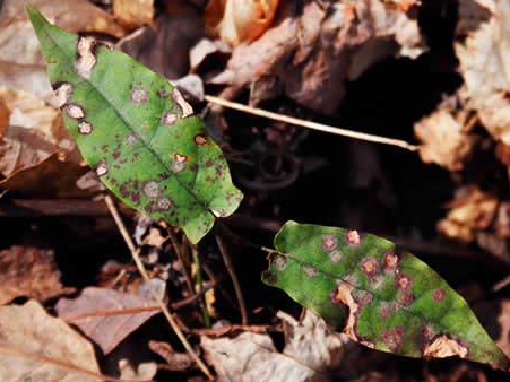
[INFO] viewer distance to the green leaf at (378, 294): 6 inches
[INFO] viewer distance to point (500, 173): 9 inches
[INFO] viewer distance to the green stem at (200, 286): 7 inches
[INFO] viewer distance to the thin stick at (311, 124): 7 inches
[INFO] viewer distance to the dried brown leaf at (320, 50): 7 inches
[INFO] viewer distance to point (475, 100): 8 inches
